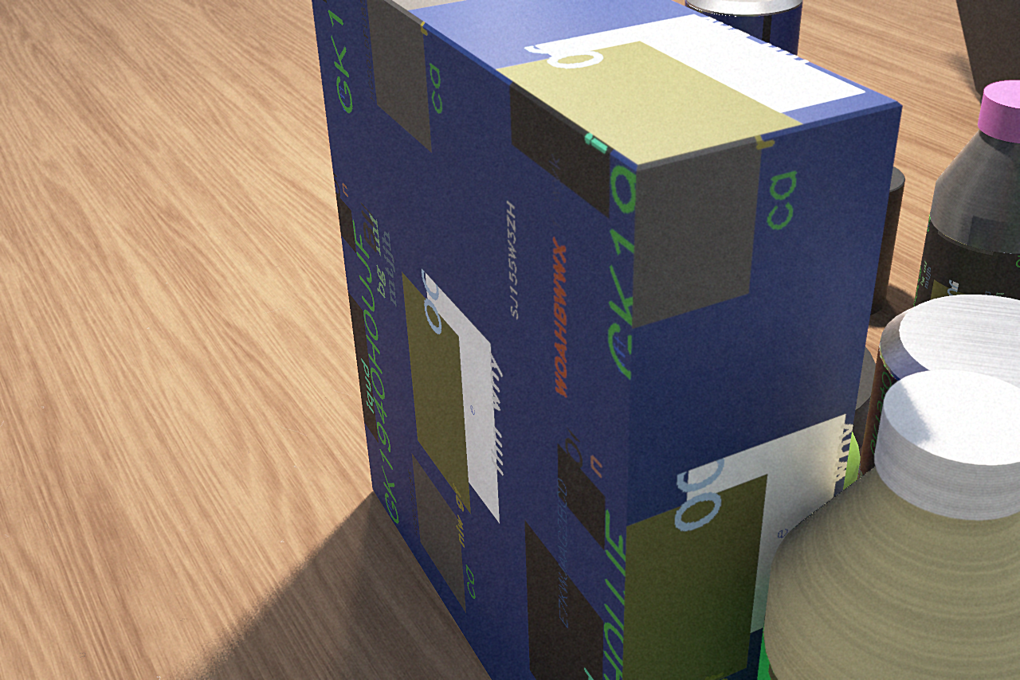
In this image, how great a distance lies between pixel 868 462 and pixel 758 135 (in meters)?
0.120

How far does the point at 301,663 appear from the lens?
37.5cm

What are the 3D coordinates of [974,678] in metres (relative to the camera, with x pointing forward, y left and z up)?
(0.217, -0.087, -0.063)

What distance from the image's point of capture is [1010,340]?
0.278m

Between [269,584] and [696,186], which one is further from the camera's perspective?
[269,584]

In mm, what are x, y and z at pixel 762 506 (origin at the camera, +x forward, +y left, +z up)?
(259, -56, -37)

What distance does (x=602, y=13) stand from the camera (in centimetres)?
27.1

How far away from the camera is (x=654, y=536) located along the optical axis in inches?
9.73

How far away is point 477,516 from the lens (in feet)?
1.094

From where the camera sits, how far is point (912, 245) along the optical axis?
0.599 m

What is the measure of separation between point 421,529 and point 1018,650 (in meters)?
0.218

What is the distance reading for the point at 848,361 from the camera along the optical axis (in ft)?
0.816

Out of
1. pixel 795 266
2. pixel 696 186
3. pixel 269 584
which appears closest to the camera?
pixel 696 186

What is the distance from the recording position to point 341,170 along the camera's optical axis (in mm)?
366

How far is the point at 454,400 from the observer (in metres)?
0.324

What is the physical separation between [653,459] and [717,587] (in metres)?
0.048

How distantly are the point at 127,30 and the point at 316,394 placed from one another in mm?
575

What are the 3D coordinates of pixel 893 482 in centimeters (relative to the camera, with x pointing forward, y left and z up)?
(22.0, -7.2, -2.7)

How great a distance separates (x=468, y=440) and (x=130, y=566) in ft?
0.541

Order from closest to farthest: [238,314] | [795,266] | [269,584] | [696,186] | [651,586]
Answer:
1. [696,186]
2. [795,266]
3. [651,586]
4. [269,584]
5. [238,314]

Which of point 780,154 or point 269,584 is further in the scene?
point 269,584

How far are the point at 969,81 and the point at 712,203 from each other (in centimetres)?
66.2
